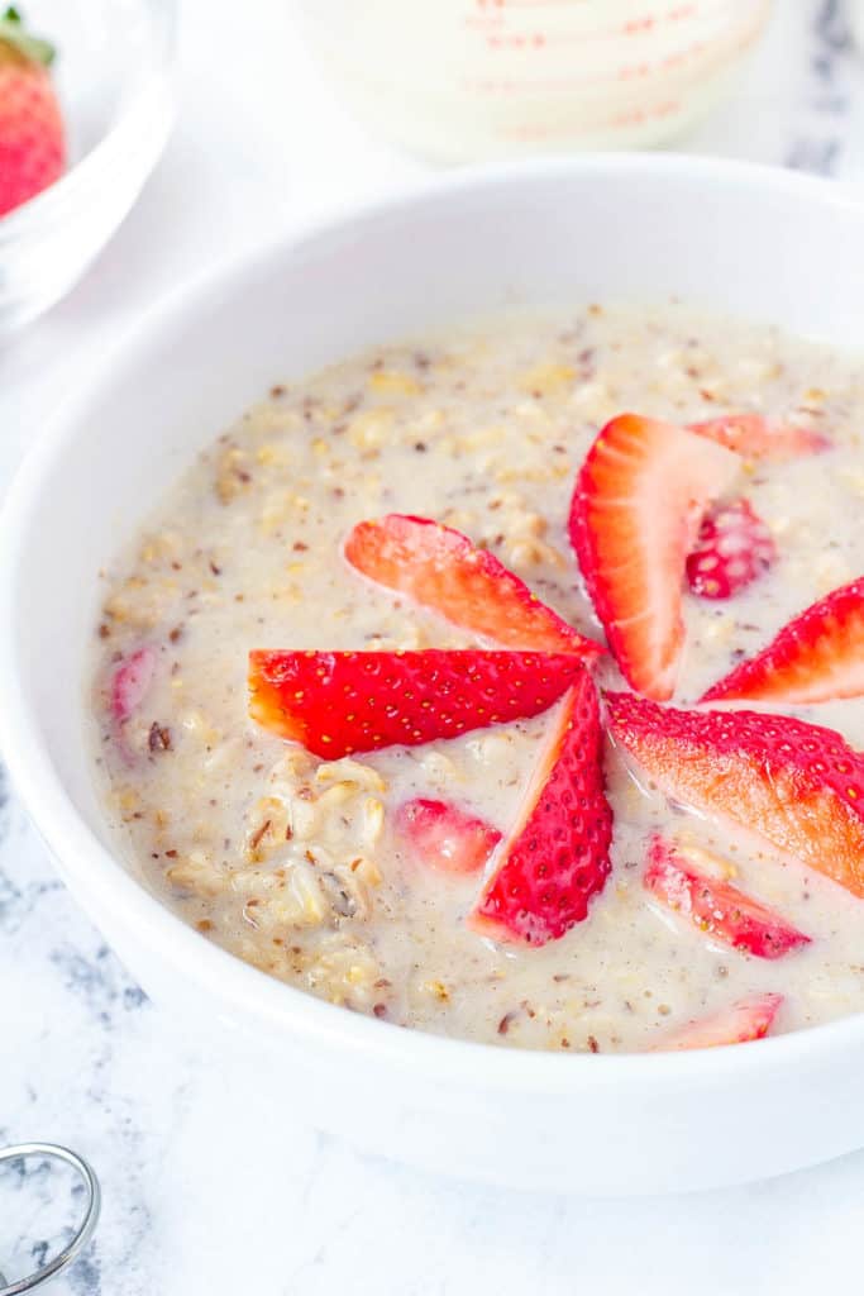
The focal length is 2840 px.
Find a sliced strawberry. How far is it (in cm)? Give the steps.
Pixel: (399, 695)
Opposite edges: (249, 705), (581, 673)
Span in the image = sqrt((581 - 249)^2 + (705 - 673)^2) = 334 px
Real span ≈ 3.6 cm
Depth = focal length * real span / span in the image = 2840 * 3.6 / 334 = 30.6 cm
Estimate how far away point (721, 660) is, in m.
0.317
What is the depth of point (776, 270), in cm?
35.9
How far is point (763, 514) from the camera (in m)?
0.335
